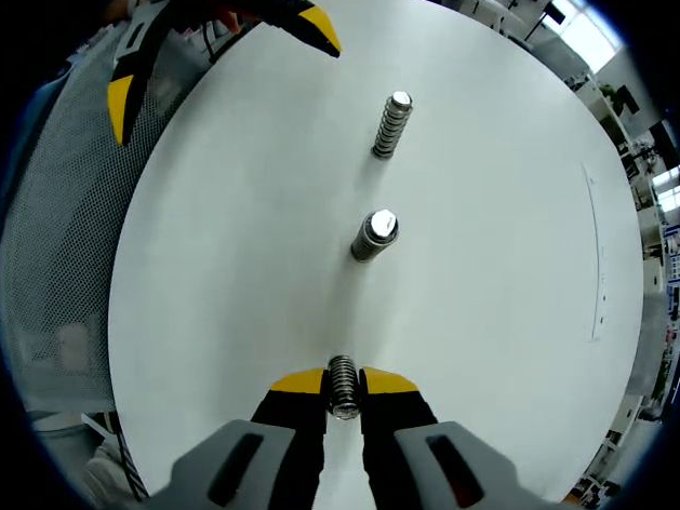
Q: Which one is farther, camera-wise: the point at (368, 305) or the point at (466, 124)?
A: The point at (466, 124)
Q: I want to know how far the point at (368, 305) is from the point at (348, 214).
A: 2.4 inches
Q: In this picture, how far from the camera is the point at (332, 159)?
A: 6.3 inches
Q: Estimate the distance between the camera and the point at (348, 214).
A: 6.0 inches
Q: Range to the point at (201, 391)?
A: 5.0 inches
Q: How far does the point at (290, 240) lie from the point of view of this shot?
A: 5.8 inches
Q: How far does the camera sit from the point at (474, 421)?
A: 5.2 inches
